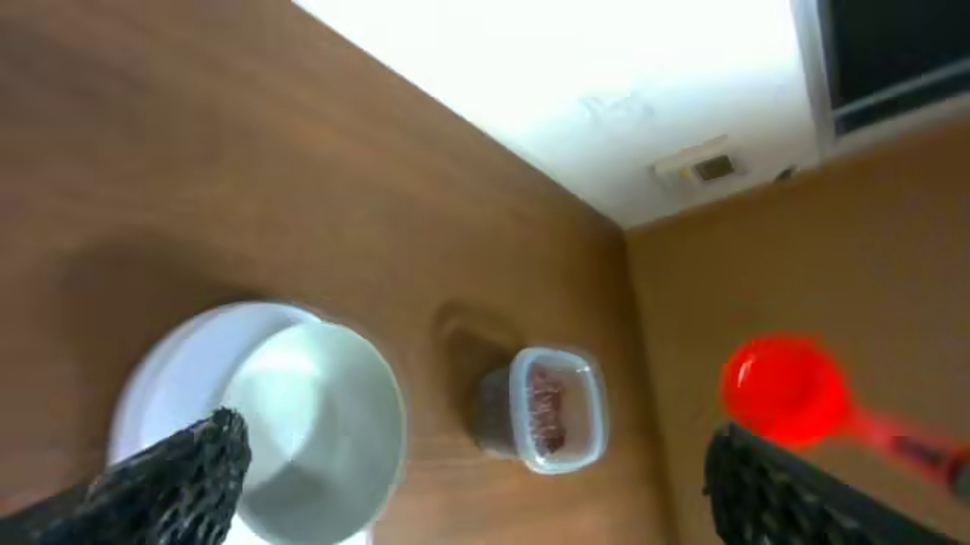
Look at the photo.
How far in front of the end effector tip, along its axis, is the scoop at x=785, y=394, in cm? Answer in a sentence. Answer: I'd say 13.6 centimeters.
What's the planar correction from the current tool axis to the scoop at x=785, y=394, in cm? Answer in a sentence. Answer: You'd move 16.1 centimeters to the right and 10.1 centimeters down.
